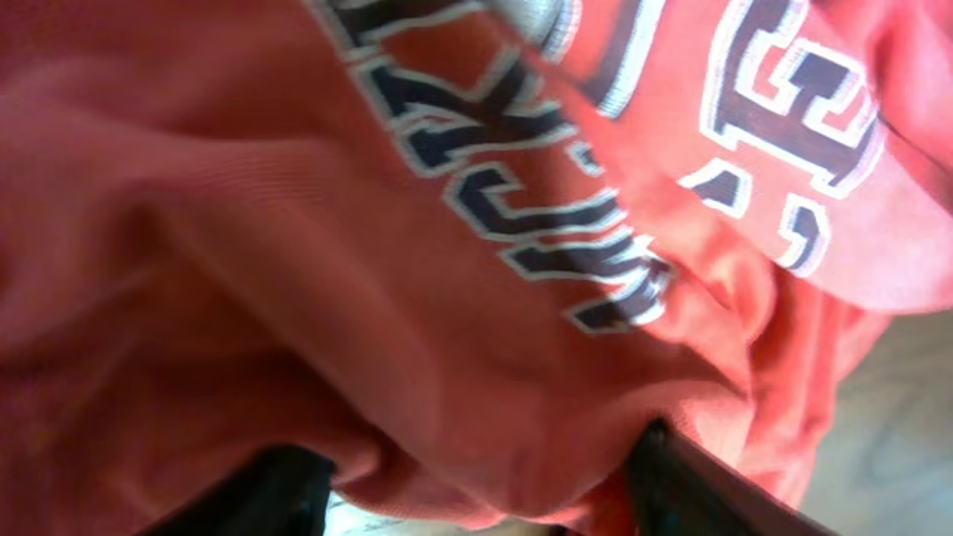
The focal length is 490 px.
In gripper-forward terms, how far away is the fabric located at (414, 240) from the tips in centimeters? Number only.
0.9
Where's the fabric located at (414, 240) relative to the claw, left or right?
left
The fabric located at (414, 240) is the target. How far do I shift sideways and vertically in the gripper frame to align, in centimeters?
left by 1.1, then up by 3.9
